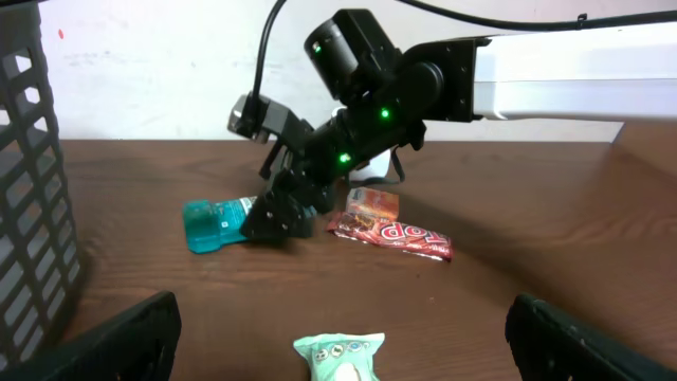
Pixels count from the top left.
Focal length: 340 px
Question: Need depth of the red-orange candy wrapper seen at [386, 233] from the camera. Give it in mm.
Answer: ~469mm

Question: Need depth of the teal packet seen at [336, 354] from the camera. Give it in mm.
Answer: ~302mm

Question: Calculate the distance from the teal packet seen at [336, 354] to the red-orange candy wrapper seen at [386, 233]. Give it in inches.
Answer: ~8in

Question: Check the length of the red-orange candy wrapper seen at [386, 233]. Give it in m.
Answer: ~0.17m

